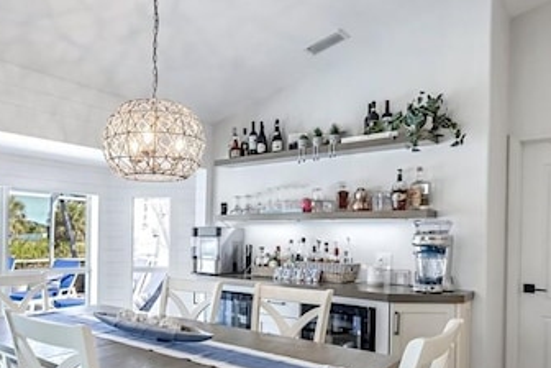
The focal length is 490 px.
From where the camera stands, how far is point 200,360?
1930mm

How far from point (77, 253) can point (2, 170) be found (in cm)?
119

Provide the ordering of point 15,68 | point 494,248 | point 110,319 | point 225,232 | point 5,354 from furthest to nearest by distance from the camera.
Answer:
1. point 225,232
2. point 494,248
3. point 15,68
4. point 110,319
5. point 5,354

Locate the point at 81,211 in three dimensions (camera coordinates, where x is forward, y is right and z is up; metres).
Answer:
(4.76, -1.99, -0.27)

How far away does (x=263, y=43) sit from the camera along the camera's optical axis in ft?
13.0

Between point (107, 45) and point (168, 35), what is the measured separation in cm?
43

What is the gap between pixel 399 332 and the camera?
334 cm

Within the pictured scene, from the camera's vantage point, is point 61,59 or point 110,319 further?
point 61,59

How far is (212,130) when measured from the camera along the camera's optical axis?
4.96 metres

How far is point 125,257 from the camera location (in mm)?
4958

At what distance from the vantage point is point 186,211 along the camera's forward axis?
5.12 metres

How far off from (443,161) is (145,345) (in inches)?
104

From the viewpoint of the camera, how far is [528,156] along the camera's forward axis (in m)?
4.29

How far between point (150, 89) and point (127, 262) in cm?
192

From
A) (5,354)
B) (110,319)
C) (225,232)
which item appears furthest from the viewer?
(225,232)

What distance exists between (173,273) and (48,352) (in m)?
3.13

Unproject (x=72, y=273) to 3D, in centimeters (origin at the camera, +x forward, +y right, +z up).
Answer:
(458, -203, -89)

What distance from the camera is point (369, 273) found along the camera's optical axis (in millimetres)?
3925

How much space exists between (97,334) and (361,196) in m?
2.42

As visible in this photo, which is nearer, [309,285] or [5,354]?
[5,354]

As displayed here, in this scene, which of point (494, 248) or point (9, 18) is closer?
point (9, 18)

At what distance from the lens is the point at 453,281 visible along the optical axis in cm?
369

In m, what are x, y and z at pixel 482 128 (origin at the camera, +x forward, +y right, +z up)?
(3.75, 1.37, 0.35)
